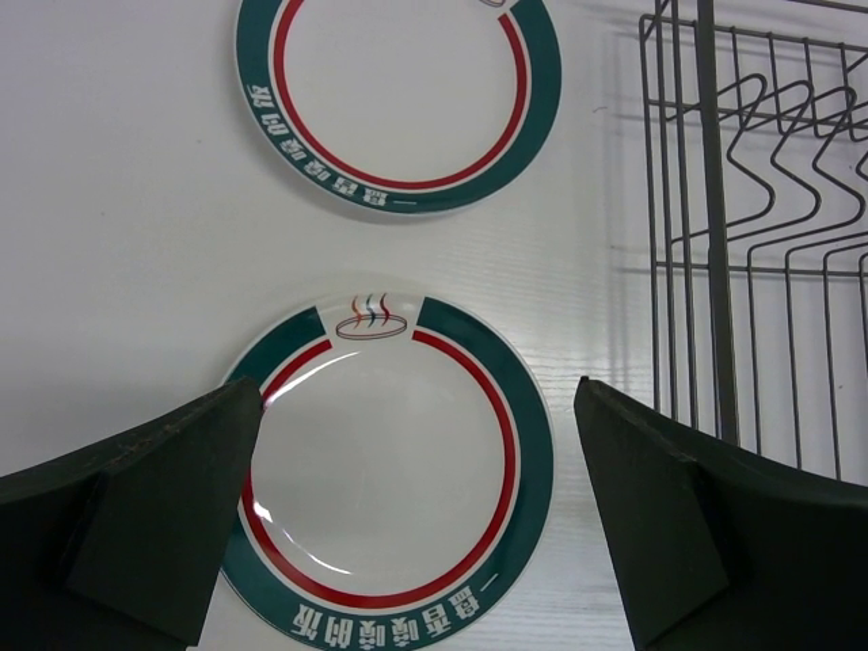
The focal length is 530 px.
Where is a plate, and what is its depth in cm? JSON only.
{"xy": [408, 107], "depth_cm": 33.2}
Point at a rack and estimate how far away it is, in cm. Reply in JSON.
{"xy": [769, 88], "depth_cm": 38.4}
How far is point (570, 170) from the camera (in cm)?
35.1
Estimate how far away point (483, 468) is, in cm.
31.7
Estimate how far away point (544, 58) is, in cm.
34.4
